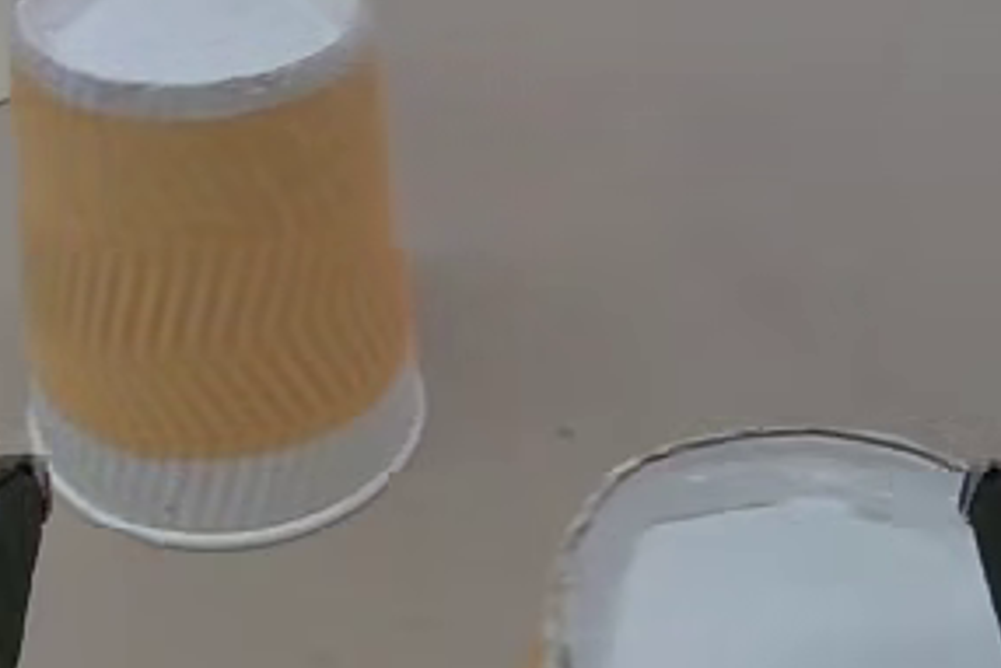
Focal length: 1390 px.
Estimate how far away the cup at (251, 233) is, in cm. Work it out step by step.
True span: about 5.9 cm
Edges: (22, 251), (392, 223)
Apparent span = sqrt((392 - 22)^2 + (251 - 223)^2) = 371 px
Distance from the camera = focal length * true span / apparent span = 1390 * 5.9 / 371 = 22.1 cm
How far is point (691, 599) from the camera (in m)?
0.124
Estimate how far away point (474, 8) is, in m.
0.380
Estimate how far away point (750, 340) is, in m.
0.279
